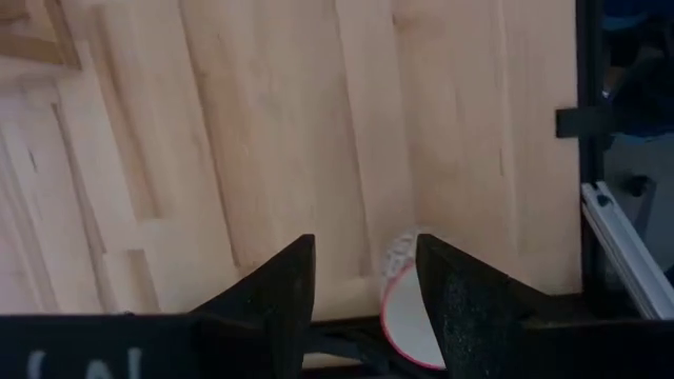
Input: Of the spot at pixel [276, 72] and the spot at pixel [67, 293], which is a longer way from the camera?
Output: The spot at pixel [67, 293] is farther.
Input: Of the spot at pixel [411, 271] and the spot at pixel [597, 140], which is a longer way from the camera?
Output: The spot at pixel [597, 140] is farther.
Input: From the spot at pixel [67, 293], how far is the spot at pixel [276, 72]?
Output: They're about 12.9 inches apart.
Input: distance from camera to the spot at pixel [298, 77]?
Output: The depth is 12.3 inches.
